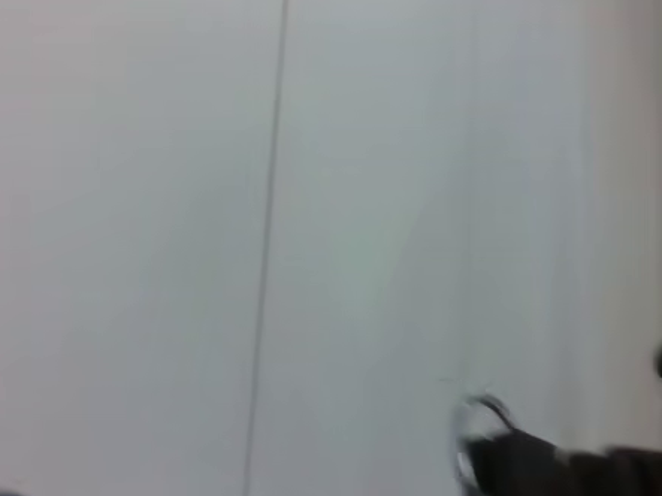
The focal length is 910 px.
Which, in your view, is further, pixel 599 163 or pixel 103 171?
pixel 599 163

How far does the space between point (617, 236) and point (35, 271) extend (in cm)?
101.3

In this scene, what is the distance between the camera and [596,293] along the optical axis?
1.263 m

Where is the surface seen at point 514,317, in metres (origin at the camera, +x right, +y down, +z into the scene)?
(0.210, 0.080, 1.044)

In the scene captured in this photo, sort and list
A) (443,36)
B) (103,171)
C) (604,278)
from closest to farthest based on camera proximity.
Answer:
(103,171) → (443,36) → (604,278)

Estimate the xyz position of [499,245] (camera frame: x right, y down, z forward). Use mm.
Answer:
(190, -2, 1029)

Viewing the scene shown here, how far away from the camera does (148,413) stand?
593mm

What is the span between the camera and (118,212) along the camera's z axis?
23.22 inches

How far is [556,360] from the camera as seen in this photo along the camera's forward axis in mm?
1129

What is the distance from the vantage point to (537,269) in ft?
3.632

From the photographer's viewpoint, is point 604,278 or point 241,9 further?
point 604,278

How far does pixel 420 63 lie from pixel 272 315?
355 millimetres

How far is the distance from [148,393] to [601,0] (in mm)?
1050

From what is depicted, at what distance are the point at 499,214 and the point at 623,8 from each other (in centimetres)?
60.6

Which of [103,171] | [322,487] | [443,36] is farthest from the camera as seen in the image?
[443,36]

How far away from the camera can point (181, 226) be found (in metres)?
0.633

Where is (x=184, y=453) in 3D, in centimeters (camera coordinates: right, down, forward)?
(-9.9, 14.0, 61.4)

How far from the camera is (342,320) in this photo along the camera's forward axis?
77.5 centimetres

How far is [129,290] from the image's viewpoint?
1.934 ft

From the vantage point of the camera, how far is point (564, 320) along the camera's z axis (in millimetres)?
1158

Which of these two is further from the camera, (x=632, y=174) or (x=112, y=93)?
(x=632, y=174)

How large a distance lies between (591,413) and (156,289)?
0.774 meters

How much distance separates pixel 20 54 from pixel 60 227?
4.16 inches
